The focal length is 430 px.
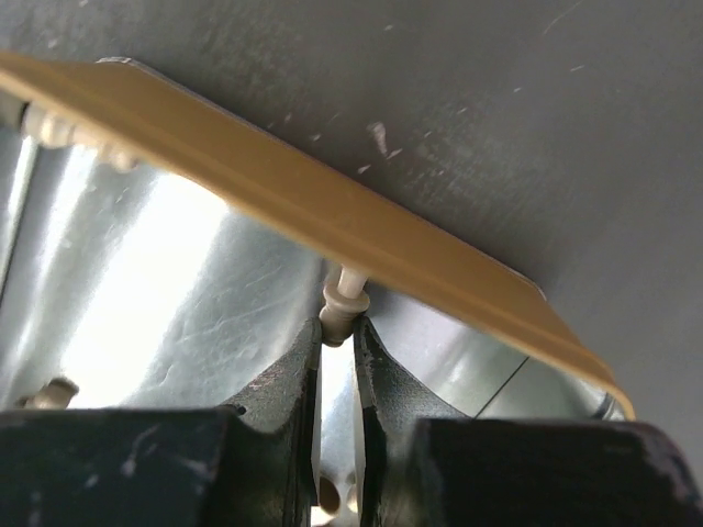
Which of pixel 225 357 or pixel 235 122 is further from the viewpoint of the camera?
pixel 225 357

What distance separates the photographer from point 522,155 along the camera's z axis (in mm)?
137

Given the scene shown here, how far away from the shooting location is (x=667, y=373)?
0.175 m

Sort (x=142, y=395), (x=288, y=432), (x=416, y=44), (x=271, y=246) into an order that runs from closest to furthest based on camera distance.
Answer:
1. (x=288, y=432)
2. (x=416, y=44)
3. (x=271, y=246)
4. (x=142, y=395)

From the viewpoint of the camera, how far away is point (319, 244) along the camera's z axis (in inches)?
3.76

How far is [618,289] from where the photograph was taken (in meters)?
0.158

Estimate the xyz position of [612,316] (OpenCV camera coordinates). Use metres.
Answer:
(0.100, 0.019, 0.163)

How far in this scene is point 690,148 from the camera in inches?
5.39

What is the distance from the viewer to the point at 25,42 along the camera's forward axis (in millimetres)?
123

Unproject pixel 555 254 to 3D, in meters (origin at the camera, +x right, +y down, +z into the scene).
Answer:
(0.072, -0.005, 0.152)

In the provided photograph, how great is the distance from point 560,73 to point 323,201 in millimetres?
83

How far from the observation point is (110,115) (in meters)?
0.086

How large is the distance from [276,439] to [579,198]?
0.444ft

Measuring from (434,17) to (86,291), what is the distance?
0.146 meters

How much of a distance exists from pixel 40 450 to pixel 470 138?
13.1 cm

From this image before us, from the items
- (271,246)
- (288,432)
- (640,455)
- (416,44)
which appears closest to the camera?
(640,455)

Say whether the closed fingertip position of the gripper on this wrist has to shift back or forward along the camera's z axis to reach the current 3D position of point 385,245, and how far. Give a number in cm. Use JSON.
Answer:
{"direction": "back", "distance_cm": 4.1}

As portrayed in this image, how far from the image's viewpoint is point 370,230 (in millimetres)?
111

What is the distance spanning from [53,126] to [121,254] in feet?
0.146

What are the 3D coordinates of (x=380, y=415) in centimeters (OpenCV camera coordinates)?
(0.5, 2.4, 7.0)

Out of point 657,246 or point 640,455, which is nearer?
point 640,455

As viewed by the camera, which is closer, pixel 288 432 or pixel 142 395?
pixel 288 432

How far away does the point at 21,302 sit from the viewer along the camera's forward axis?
0.154 metres

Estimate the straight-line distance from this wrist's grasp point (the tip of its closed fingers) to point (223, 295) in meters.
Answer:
0.043

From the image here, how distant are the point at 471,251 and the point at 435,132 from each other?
0.134ft

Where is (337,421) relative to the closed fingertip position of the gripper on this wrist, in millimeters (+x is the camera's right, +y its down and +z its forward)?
(-2, 44, 30)

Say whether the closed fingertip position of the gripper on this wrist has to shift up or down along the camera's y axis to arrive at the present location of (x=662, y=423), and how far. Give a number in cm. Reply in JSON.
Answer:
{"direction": "down", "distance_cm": 4.8}
